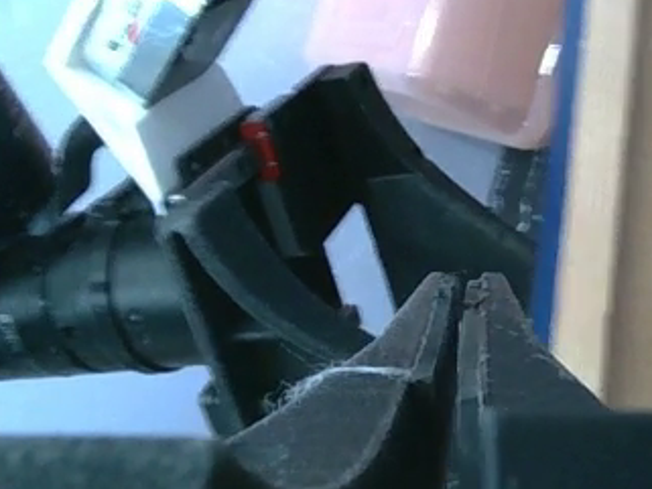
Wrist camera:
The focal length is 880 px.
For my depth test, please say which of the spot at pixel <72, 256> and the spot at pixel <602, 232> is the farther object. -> the spot at pixel <72, 256>
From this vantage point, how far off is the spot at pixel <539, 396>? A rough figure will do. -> approximately 3 in
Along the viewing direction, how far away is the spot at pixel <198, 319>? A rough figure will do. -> approximately 9 in
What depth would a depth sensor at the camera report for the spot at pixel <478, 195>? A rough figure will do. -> approximately 32 in
